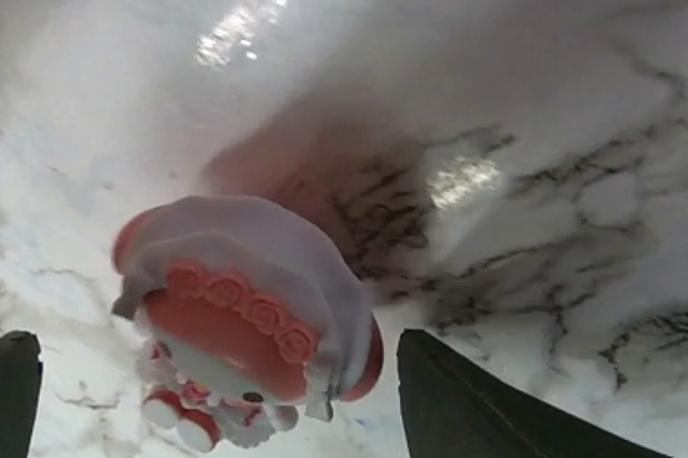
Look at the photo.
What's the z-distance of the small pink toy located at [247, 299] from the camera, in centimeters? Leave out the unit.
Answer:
12.4
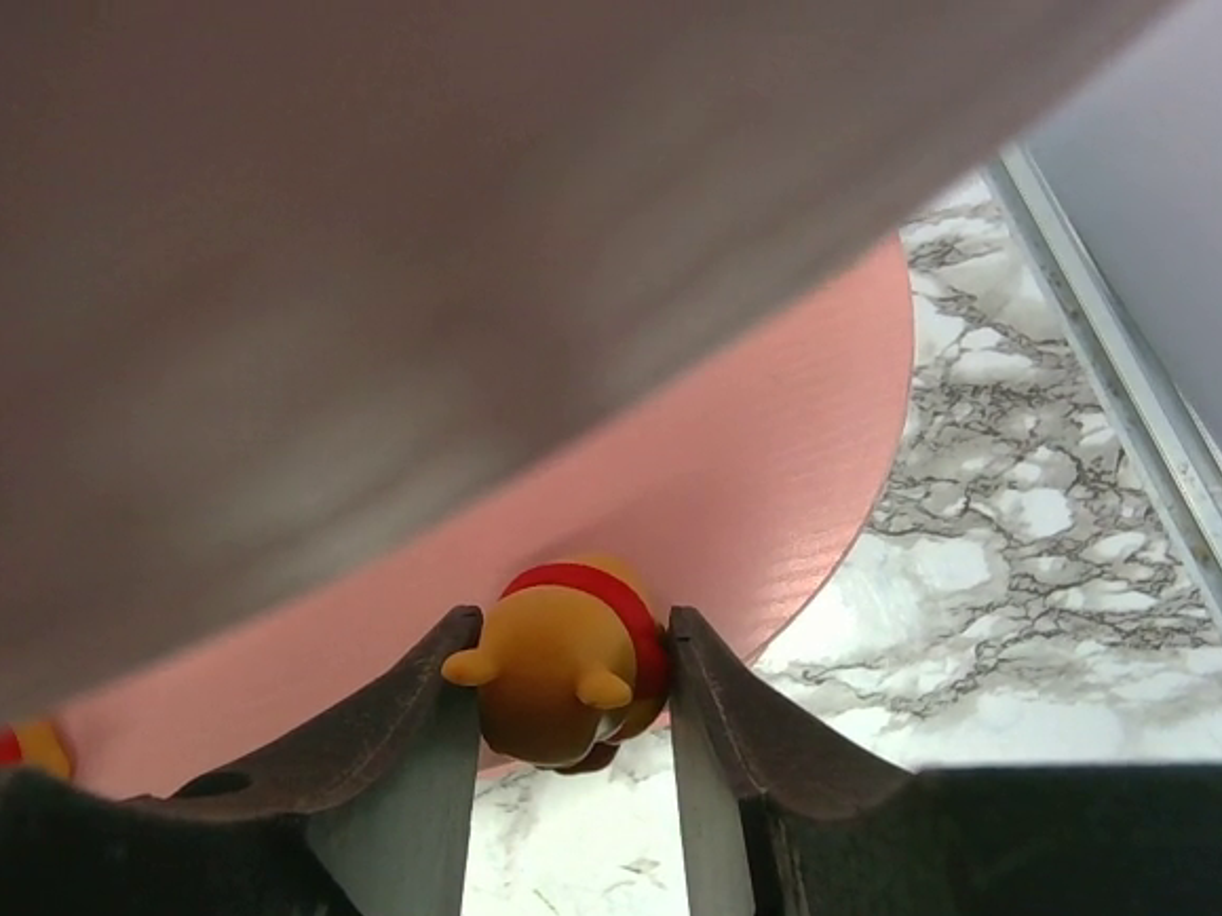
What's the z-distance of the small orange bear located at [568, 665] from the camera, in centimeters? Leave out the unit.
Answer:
11.8
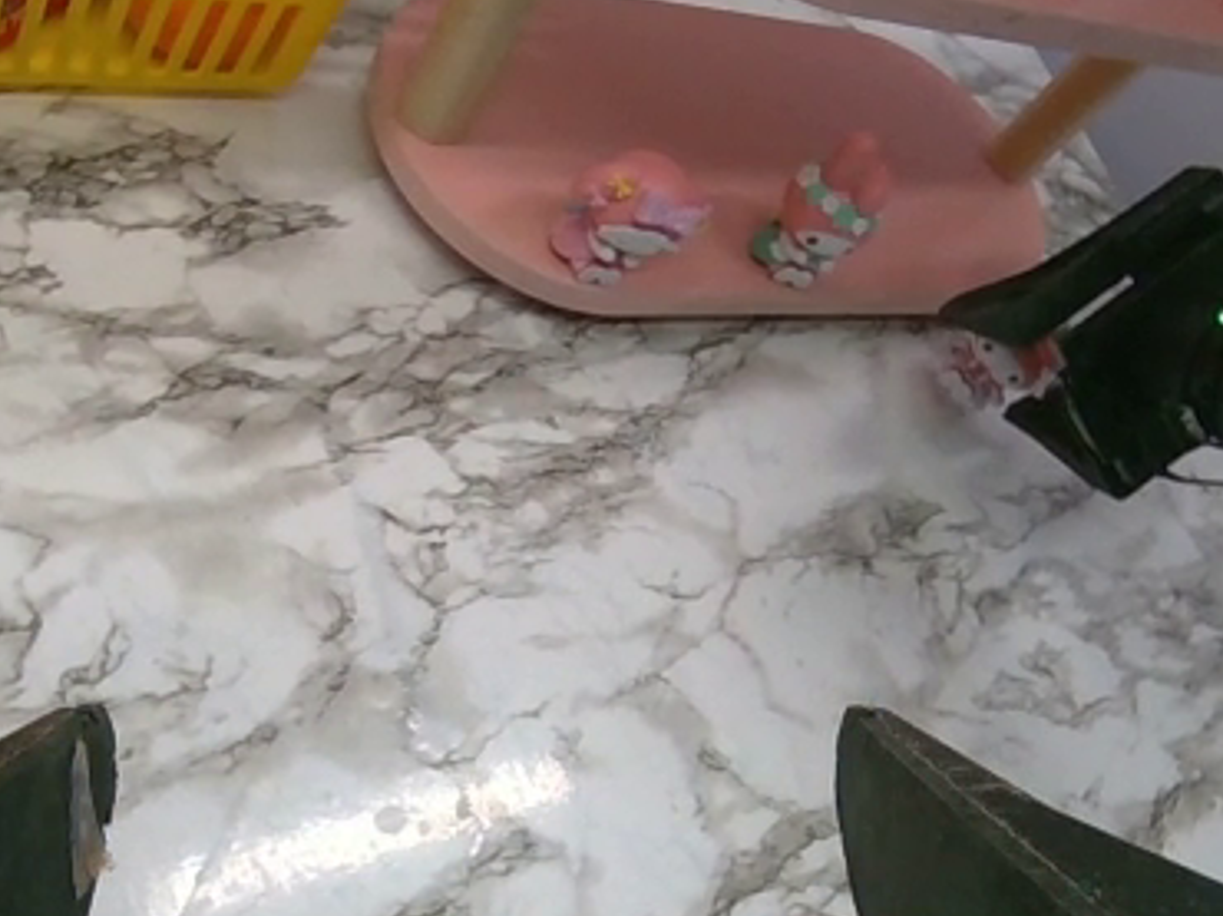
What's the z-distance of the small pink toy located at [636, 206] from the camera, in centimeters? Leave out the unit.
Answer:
49.4
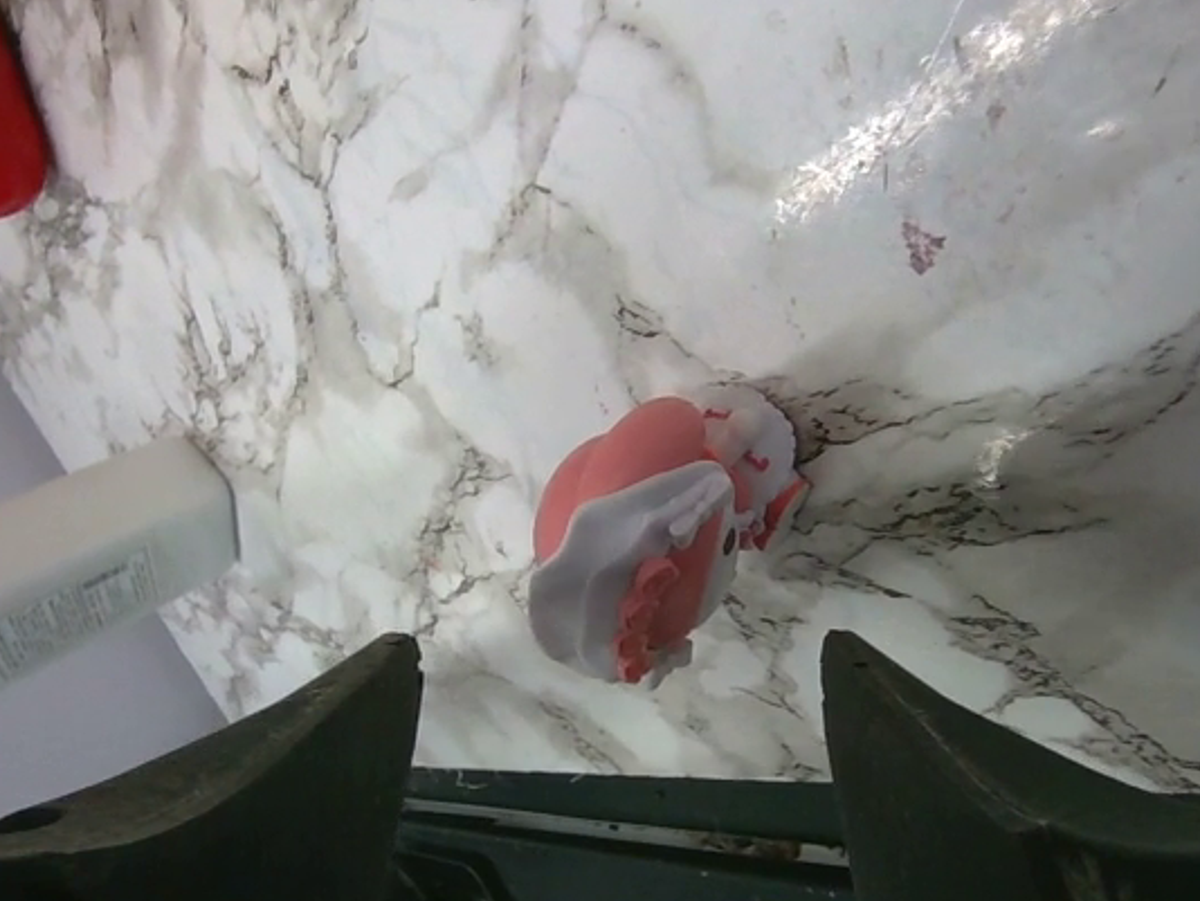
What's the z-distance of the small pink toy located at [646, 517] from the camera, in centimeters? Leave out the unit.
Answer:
14.7
